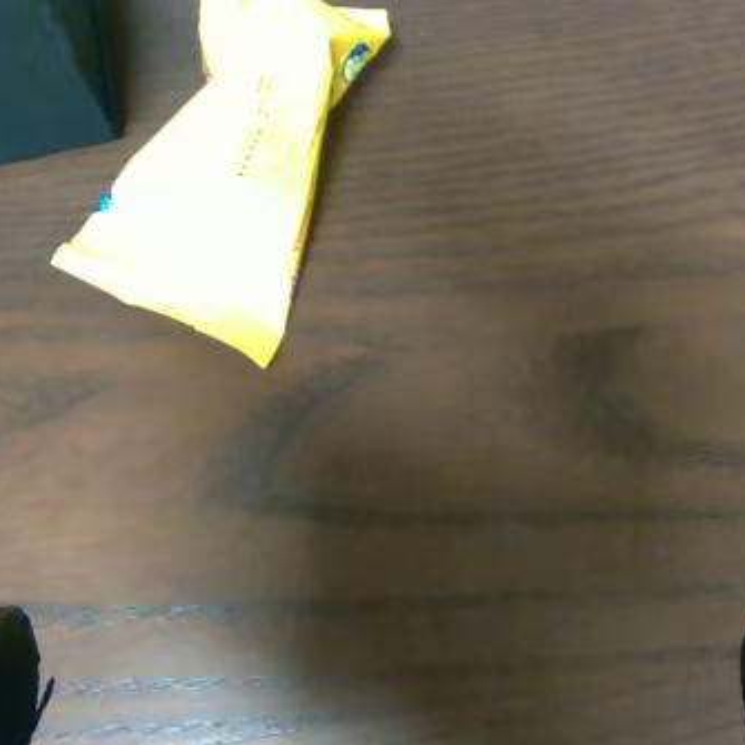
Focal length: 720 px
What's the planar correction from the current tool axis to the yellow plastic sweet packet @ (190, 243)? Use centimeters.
left 5.4 centimeters, then up 2.6 centimeters
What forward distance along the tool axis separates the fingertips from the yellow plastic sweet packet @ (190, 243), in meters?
about 0.131 meters
